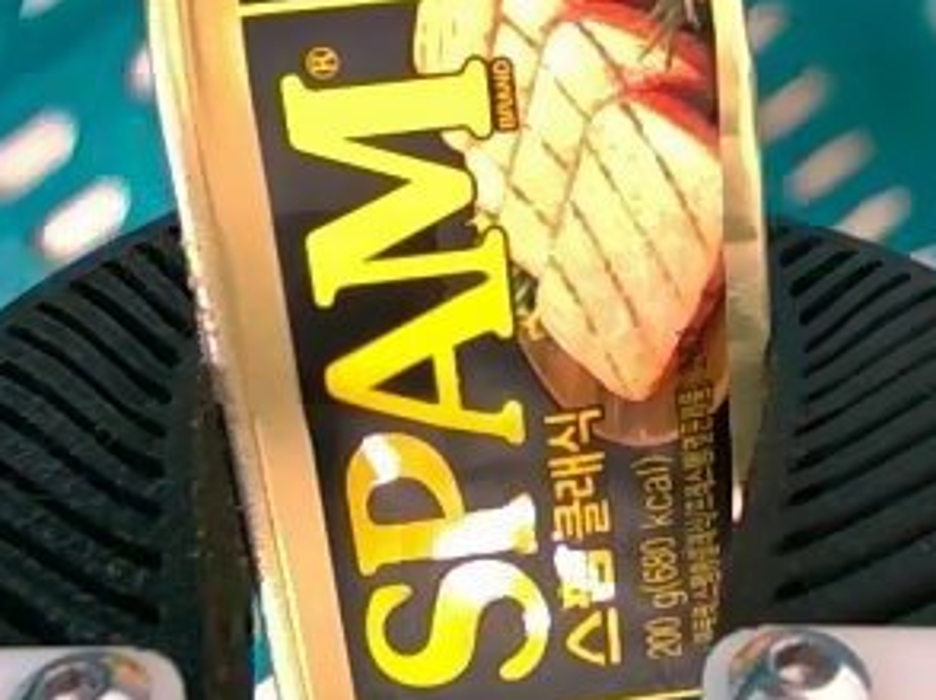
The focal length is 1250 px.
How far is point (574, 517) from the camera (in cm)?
11.1
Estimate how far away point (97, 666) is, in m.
0.068
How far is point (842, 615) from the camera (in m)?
0.081
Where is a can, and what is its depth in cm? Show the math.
Location: (460, 97)
Endpoints: (210, 353), (765, 274)
Size in the image = sqrt((765 - 210)^2 + (353 - 274)^2) = 561 px
Physical size ≈ 4.7 cm
Depth = focal length * physical size / size in the image = 1250 * 4.7 / 561 = 10.5 cm
